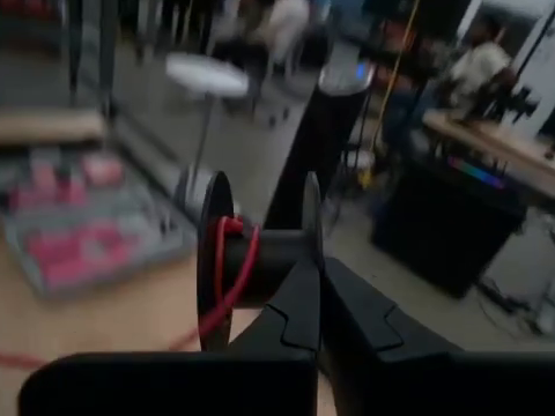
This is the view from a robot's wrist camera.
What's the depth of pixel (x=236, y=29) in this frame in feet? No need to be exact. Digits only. 12
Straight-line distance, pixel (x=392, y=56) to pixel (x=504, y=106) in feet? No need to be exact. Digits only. 3
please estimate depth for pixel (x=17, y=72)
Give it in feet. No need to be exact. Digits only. 9
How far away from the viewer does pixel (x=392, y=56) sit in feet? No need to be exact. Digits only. 8
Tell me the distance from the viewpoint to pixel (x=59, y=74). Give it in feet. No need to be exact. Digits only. 10
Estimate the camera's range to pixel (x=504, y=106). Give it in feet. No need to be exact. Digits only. 8
